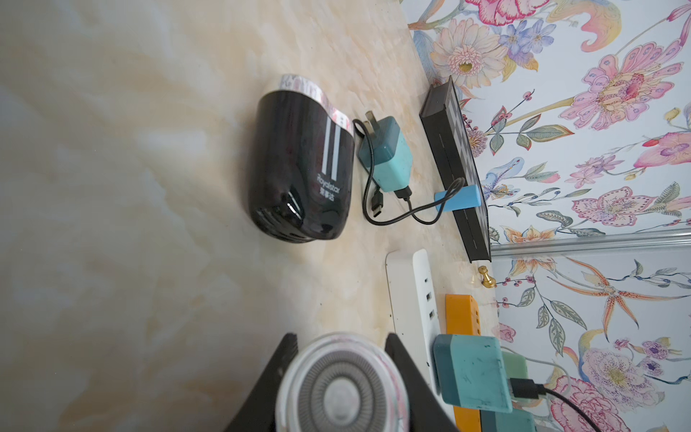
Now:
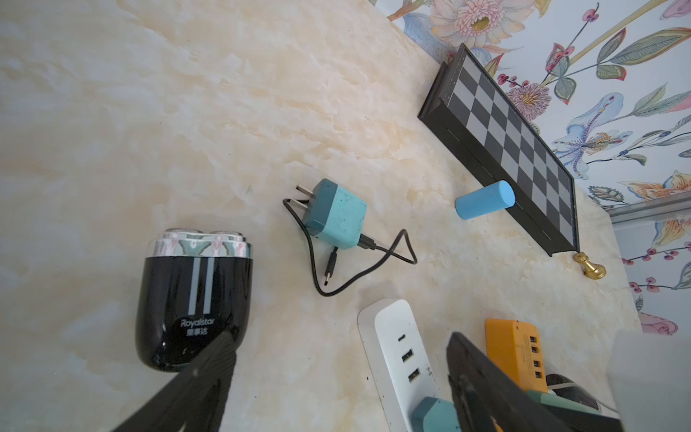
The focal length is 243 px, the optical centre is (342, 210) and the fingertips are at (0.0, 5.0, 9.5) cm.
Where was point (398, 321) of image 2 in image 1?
[424, 266]
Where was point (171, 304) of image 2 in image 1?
[308, 152]
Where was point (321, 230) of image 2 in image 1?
[387, 160]
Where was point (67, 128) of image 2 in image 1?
out of view
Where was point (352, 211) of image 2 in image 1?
[407, 156]
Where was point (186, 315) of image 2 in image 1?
[320, 172]
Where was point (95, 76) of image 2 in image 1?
out of view
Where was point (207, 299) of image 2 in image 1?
[334, 166]
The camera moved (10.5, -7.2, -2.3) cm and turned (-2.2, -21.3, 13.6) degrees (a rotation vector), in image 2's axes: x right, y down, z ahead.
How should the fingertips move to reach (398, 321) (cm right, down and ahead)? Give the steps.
Same point in image 1: (424, 266)
Lens distortion: small
Corrected for the turn = (424, 266) rotated by (2.2, 21.3, -13.6) degrees = (557, 231)
Shift in x = 557 − 398 = 159 px
Pixels from centre = 557 − 342 = 215 px
Depth = (focal length × move right − pixels from centre × move ahead) / shift = (243 × 10.5 − 215 × (-2.3)) / 159 = (2551.5 − (-494.5)) / 159 = 3046 / 159 = 19.2 cm
Right of the camera ≈ 4.4 cm
Down from the camera ≈ 8.2 cm
From the fingertips = (right, down, depth) − fingertips = (4.4, 8.2, 19.2) − (0.0, 5.0, 9.5) = (4.4, 3.2, 9.7) cm
Between the fingers? no
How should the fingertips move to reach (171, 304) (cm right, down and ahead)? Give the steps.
Same point in image 1: (308, 152)
Lens distortion: small
Corrected for the turn = (308, 152) rotated by (2.2, 21.3, -13.6) degrees = (385, 141)
Shift in x = 385 − 171 = 214 px
Pixels from centre = 385 − 342 = 43 px
Depth = (focal length × move right − pixels from centre × move ahead) / shift = (243 × 10.5 − 43 × (-2.3)) / 214 = (2551.5 − (-98.9)) / 214 = 2650.4 / 214 = 12.4 cm
Right of the camera ≈ -8.7 cm
Down from the camera ≈ 4.5 cm
From the fingertips = (right, down, depth) − fingertips = (-8.7, 4.5, 12.4) − (0.0, 5.0, 9.5) = (-8.7, -0.5, 2.9) cm
Between the fingers? no
